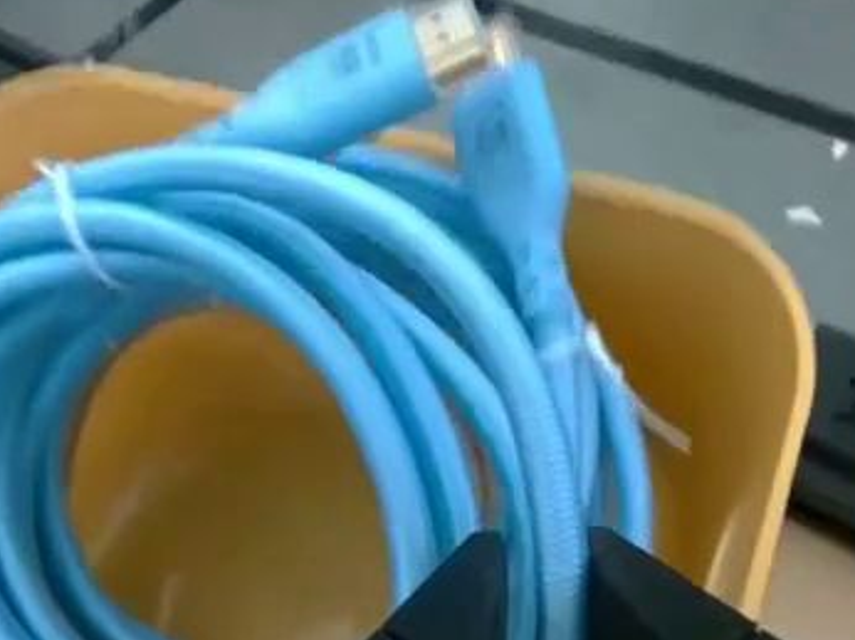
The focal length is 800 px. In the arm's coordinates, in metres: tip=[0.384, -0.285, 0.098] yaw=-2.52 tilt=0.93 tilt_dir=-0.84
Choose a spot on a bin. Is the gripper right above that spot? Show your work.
Bin: pixel (243, 562)
Spot straight below the gripper: (533, 557)
Gap right in the image ≈ -0.077 m
Gap up in the image ≈ 0.035 m
Image right, in the arm's axes = (cos(yaw), sin(yaw)) = (cos(-2.52), sin(-2.52)) = (-0.813, -0.582)
Image up, in the arm's axes = (-sin(yaw), cos(yaw)) = (0.582, -0.813)
Move = gap right × image right + gap up × image up = -0.077 × (-0.813, -0.582) + 0.035 × (0.582, -0.813) = (0.083, 0.016) m
New position = tip + move = (0.384, -0.285) + (0.083, 0.016) = (0.467, -0.269) m
Length of the move = √(0.083² + 0.016²) = 0.085 m
Lined up (within 0.02 m)? 0.085 ≥ 0.02, so no
